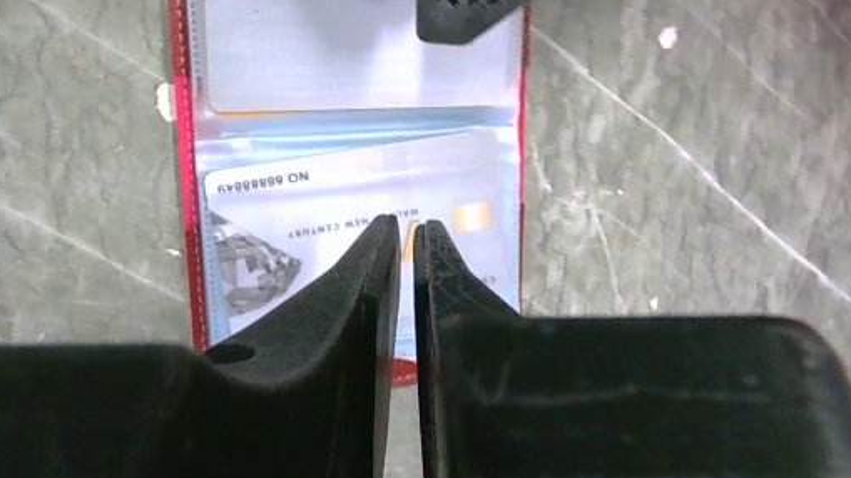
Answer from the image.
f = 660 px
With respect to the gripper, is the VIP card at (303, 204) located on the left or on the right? left
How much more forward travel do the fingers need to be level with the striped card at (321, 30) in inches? 2.2
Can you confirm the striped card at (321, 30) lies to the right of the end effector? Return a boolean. False
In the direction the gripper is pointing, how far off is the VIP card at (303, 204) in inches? 1.0
